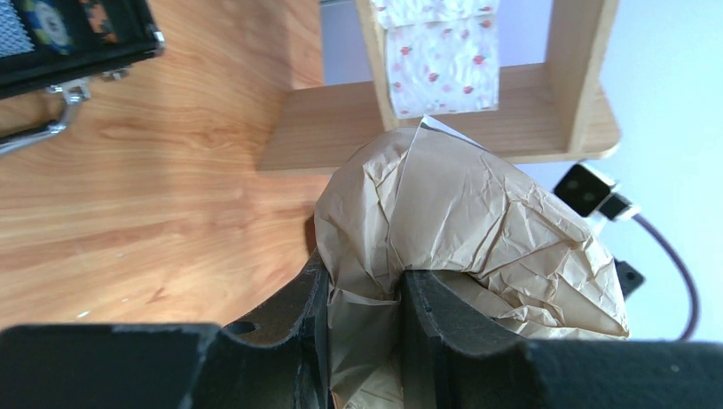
Q1. Quick one: depth of the spot at pixel column 403, row 344? Roughly is fine.
A1. 109 mm

Q2. Quick one: depth of the spot at pixel column 315, row 70? Roughly is fine.
A2. 795 mm

Q3. Quick one: depth of the spot at pixel column 587, row 52? Roughly is fine.
A3. 362 mm

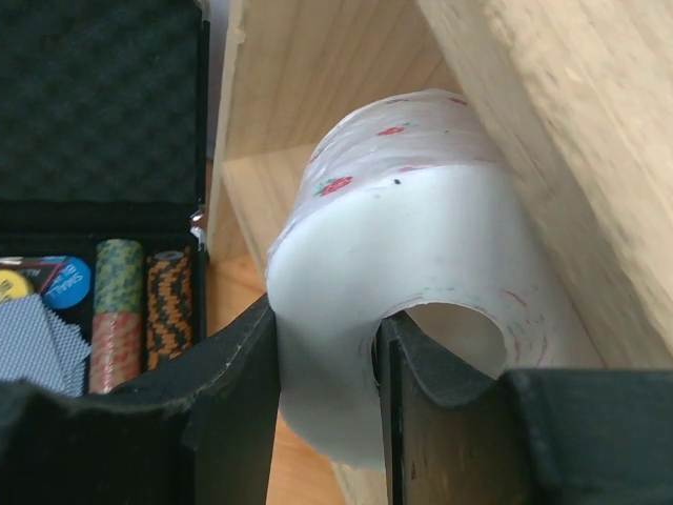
Q4. Quick one: depth of the spot at pixel column 430, row 428? Roughly is fine.
A4. 57 mm

Q5. Quick one: depth of the spot at pixel column 188, row 438? Roughly is fine.
A5. 62 mm

Q6. Quick one: depth of the spot at pixel column 190, row 142? Roughly is fine.
A6. 406 mm

